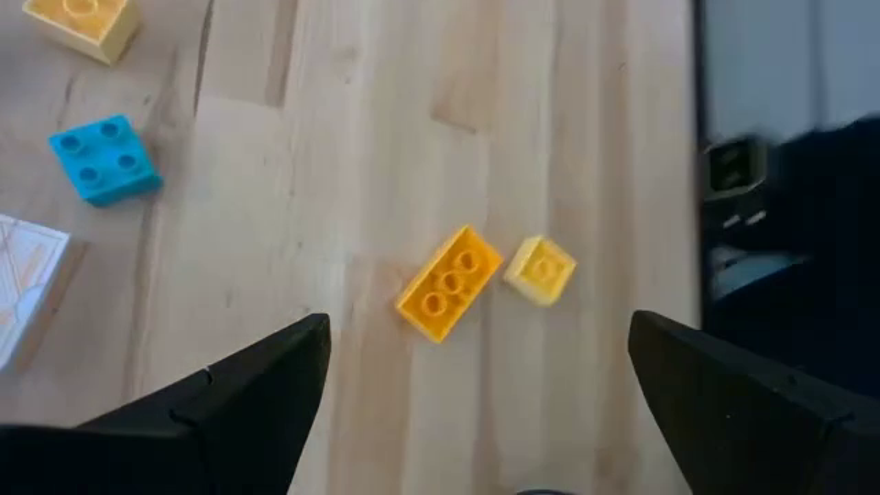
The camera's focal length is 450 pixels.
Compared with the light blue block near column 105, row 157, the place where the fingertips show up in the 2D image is lower.
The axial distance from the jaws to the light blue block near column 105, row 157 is 11 cm.
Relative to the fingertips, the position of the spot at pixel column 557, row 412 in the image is lower.
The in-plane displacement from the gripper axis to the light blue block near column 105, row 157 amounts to 17 cm to the left and 3 cm up.
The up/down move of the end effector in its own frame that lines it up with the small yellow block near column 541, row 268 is 5 cm down.
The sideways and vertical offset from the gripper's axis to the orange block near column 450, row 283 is 1 cm to the left and 5 cm down.
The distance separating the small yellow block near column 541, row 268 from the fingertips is 18 cm.
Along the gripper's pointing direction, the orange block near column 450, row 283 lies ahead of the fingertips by 14 cm.
